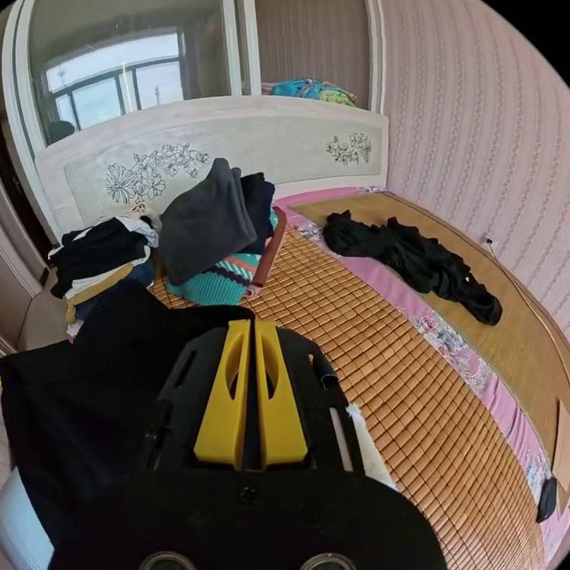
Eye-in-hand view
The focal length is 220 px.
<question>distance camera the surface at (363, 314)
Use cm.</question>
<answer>55.6 cm</answer>
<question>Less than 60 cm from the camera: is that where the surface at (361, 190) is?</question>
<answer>No</answer>
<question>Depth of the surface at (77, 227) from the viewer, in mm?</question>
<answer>559 mm</answer>
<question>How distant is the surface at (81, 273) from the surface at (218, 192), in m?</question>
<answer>0.433 m</answer>
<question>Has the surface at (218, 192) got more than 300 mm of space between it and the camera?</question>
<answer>Yes</answer>
